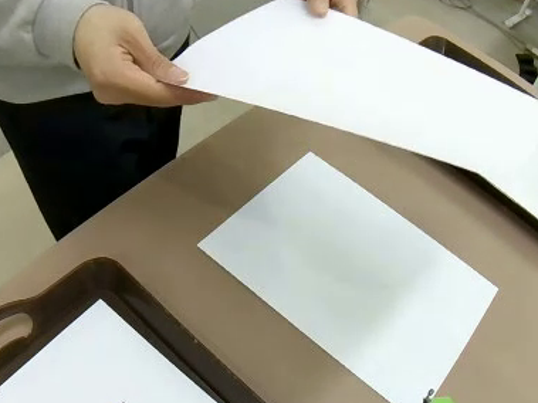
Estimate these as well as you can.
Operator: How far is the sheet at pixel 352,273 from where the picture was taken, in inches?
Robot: Close to 22.2 in.
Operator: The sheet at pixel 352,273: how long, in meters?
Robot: Best guess, 0.293 m.
